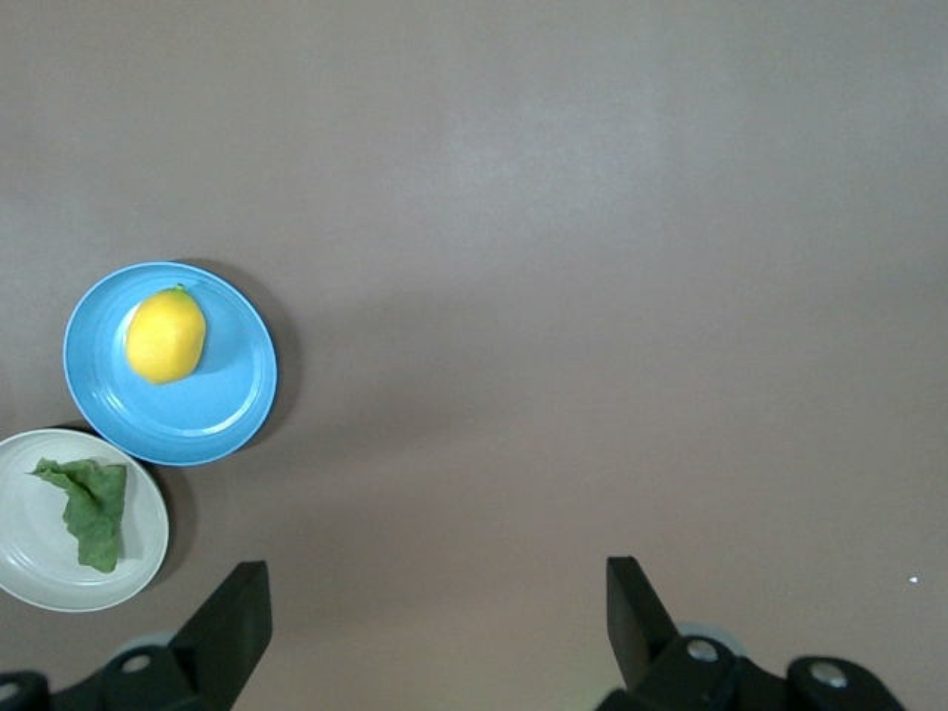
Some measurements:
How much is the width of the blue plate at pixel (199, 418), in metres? 0.197
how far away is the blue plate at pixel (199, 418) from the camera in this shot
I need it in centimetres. 56.8
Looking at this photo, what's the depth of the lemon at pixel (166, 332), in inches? 19.5
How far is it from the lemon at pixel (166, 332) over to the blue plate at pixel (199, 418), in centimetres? 11.1
